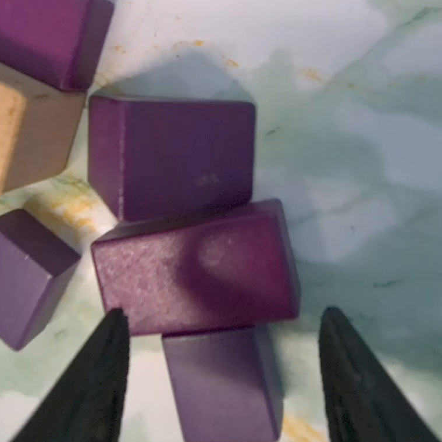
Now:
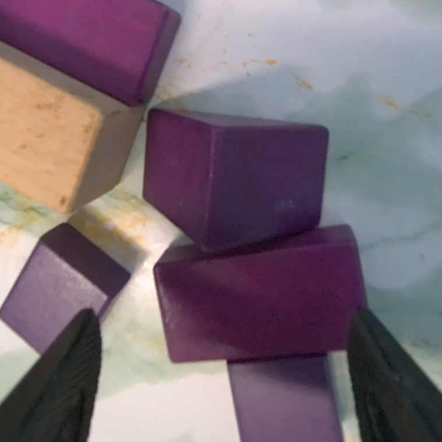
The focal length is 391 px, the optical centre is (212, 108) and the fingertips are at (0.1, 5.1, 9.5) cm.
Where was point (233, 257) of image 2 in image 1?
[161, 232]
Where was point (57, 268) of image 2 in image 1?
[8, 250]
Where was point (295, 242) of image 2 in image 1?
[221, 216]
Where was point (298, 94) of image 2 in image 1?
[225, 72]
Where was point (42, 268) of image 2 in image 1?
out of view
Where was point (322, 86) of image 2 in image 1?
[247, 63]
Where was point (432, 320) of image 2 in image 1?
[367, 293]
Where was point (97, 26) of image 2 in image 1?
[30, 17]
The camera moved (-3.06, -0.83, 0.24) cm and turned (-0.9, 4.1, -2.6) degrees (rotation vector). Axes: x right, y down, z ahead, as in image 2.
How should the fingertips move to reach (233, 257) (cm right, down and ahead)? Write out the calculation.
In image 1: (161, 232)
Lens distortion: small
Without the rotation = (161, 232) rotated by (0.9, -4.1, 2.6) degrees = (127, 224)
Parallax in x = 127 − 233 = -106 px
Pixels from centre = 127 − 212 = -85 px
Depth = (focal length × move right − pixels from centre × move ahead) / parallax = (391 × (-3.06) − (-85) × 0.24) / (-106) = (-1196.46 − (-20.4)) / (-106) = -1176.06 / (-106) = 11.1 cm
Right of the camera ≈ 0.6 cm
Down from the camera ≈ 4.0 cm
Offset = (right, down, depth) − fingertips = (0.6, 4.0, 11.1) − (0.1, 5.1, 9.5) = (0.5, -1.1, 1.6) cm
Is that point where the fingertips would close? no
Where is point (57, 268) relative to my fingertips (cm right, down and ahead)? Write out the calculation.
In image 1: (8, 250)
Lens distortion: small
Without the rotation = (8, 250) rotated by (0.9, -4.1, 2.6) degrees = (-34, 239)
Parallax in x = -34 − 57 = -91 px
Pixels from centre = -34 − 212 = -246 px
Depth = (focal length × move right − pixels from centre × move ahead) / parallax = (391 × (-3.06) − (-246) × 0.24) / (-91) = (-1196.46 − (-59.04)) / (-91) = -1137.42 / (-91) = 12.5 cm
Right of the camera ≈ -5.0 cm
Down from the camera ≈ 4.8 cm
Offset = (right, down, depth) − fingertips = (-5.0, 4.8, 12.5) − (0.1, 5.1, 9.5) = (-5.1, -0.3, 3.0) cm
Is that point where the fingertips would close? no
